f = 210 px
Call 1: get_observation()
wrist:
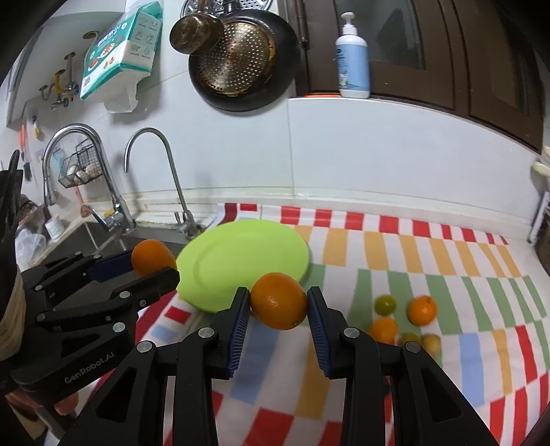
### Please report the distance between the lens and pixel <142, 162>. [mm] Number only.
503

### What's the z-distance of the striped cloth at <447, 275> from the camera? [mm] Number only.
270

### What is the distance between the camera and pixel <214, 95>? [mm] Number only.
327

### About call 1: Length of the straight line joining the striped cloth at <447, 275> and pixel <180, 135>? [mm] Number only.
623

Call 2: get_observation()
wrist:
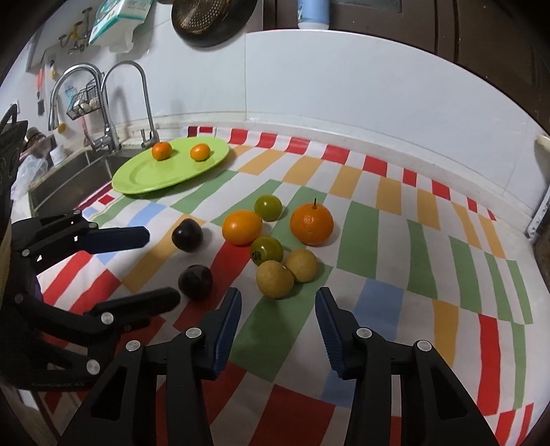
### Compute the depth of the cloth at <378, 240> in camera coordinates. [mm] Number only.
209

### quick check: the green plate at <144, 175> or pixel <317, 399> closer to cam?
pixel <317, 399>

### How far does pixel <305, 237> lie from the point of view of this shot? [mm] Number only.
192

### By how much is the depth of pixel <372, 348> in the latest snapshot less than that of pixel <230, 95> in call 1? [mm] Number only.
254

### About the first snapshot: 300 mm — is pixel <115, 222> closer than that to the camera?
no

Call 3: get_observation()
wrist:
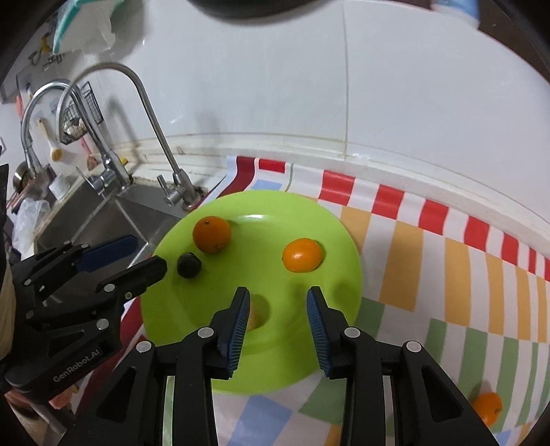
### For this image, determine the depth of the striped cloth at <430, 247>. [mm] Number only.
197

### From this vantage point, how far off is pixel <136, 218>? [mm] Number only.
335

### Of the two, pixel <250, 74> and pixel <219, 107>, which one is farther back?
pixel <219, 107>

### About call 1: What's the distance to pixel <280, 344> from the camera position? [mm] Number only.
224

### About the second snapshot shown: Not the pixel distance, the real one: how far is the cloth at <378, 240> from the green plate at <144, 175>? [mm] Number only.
373

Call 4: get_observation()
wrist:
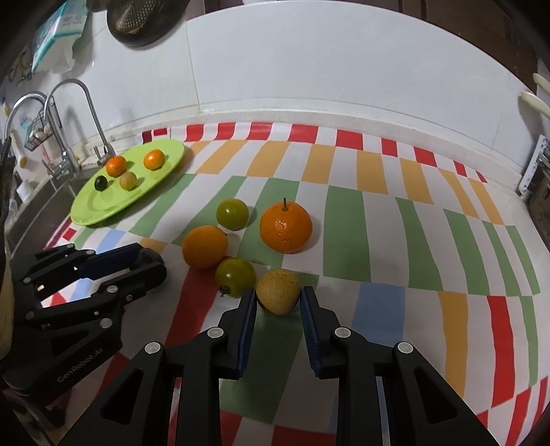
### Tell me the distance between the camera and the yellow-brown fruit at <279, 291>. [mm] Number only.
113

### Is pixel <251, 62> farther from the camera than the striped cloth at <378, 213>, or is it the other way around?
pixel <251, 62>

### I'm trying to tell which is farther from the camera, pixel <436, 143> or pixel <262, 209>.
pixel <436, 143>

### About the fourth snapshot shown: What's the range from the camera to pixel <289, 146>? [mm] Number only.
299

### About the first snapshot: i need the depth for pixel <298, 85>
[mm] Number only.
365

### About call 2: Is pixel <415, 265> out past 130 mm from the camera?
yes

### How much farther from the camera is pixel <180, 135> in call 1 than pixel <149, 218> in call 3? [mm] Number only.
104

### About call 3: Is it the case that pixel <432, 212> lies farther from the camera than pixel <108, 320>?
yes

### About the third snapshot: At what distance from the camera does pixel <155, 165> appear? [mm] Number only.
423

